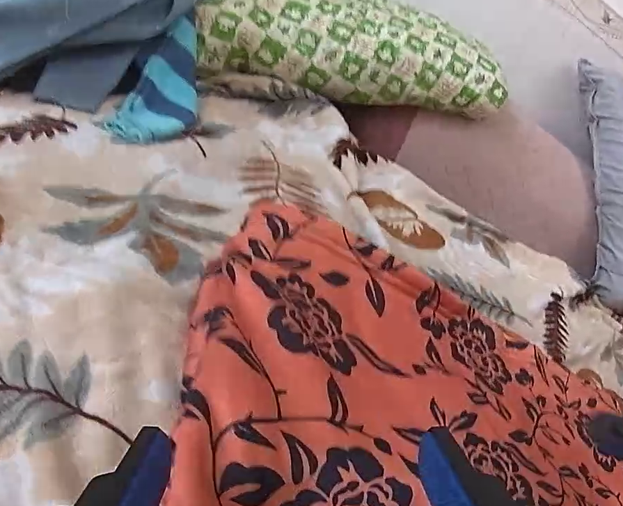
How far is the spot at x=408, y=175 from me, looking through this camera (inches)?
25.2 in.

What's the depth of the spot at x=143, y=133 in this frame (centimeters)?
42.3 cm.

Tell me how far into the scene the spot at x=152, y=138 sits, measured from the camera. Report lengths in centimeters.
42.3 cm.

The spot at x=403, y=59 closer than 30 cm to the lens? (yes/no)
No.

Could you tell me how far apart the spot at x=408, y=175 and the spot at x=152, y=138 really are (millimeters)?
381 mm.

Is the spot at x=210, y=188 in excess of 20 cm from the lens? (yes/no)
Yes.

